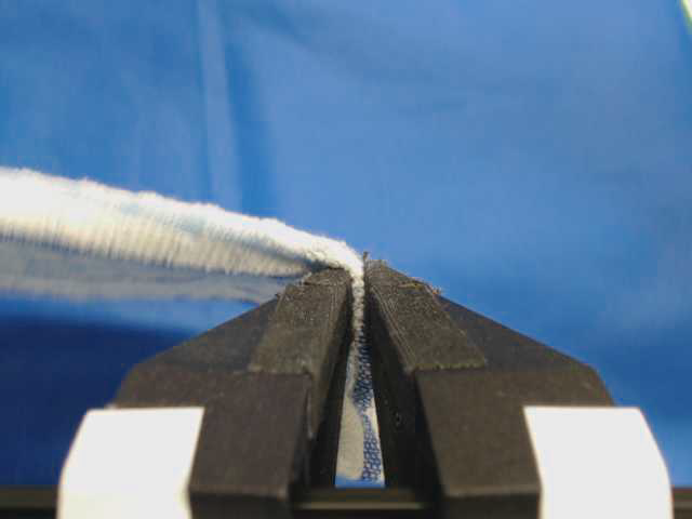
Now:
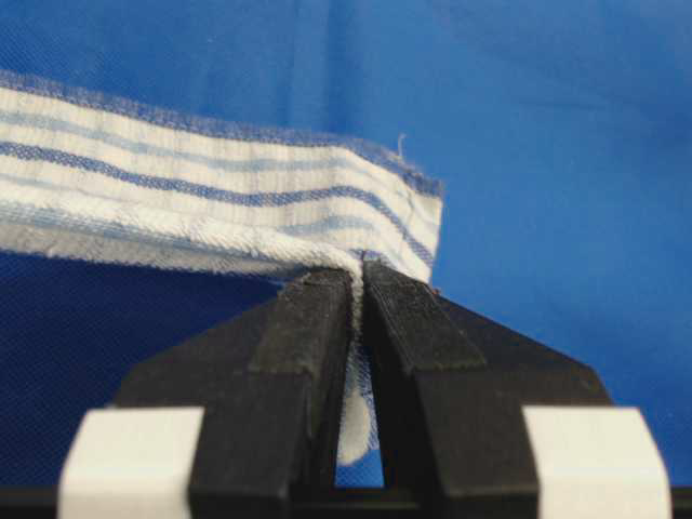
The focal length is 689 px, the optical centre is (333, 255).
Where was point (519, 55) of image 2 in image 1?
[406, 83]
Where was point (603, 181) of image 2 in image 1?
[498, 171]
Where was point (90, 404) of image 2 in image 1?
hidden
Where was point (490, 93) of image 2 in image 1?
[385, 123]
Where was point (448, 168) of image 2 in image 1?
[359, 195]
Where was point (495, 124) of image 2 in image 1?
[394, 148]
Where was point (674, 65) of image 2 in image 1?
[549, 50]
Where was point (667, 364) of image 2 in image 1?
[580, 314]
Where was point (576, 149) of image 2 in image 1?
[470, 150]
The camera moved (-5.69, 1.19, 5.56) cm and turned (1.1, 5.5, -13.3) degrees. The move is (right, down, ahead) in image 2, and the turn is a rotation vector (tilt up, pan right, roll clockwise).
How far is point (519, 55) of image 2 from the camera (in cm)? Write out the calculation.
In image 1: (406, 83)
Lens distortion: small
With the camera's turn undone = (406, 83) rotated by (-1.1, -5.5, 13.3) degrees = (376, 112)
Parallax in x = 376 - 519 = -143 px
Pixels from centre = 376 - 333 = 43 px
Depth = (focal length * move right - pixels from centre * move ahead) / parallax = (689 * (-5.69) - 43 * 5.56) / (-143) = (-3920.41 - 239.08) / (-143) = -4159.49 / (-143) = 29.1 cm
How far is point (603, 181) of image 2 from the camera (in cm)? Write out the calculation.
In image 1: (498, 171)
Lens distortion: small
With the camera's turn undone = (498, 171) rotated by (-1.1, -5.5, 13.3) degrees = (443, 218)
Parallax in x = 443 - 603 = -160 px
Pixels from centre = 443 - 333 = 110 px
Depth = (focal length * move right - pixels from centre * move ahead) / parallax = (689 * (-5.69) - 110 * 5.56) / (-160) = (-3920.41 - 611.6) / (-160) = -4532.01 / (-160) = 28.3 cm
